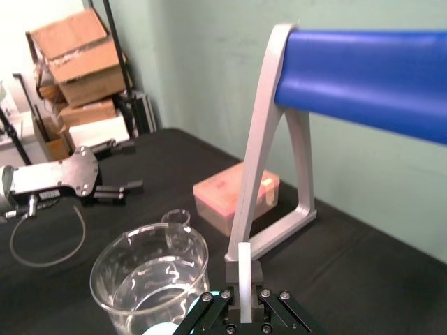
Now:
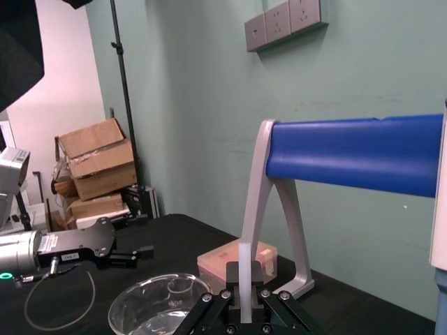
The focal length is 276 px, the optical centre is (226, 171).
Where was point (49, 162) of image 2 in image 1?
[27, 64]
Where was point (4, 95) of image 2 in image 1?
out of view
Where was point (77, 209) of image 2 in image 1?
[68, 117]
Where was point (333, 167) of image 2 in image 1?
[368, 103]
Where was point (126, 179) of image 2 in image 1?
[116, 84]
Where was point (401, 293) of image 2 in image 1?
[397, 213]
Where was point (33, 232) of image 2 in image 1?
[2, 167]
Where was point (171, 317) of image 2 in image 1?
[161, 262]
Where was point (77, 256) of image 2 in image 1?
[57, 193]
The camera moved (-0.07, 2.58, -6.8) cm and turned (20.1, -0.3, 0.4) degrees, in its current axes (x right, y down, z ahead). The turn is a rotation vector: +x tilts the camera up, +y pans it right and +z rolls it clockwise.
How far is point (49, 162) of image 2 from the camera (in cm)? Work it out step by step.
Same point in image 1: (27, 64)
Lens distortion: small
Without the rotation = (27, 64) rotated by (-20.1, 0.3, -0.4) degrees = (42, 167)
Disparity in x = 42 - 49 = -7 px, too small to triangulate
Estimated depth ≈ 225.8 cm
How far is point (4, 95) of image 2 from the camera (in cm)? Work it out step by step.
Same point in image 1: out of view, so can't triangulate
Estimated depth ≈ 101.0 cm
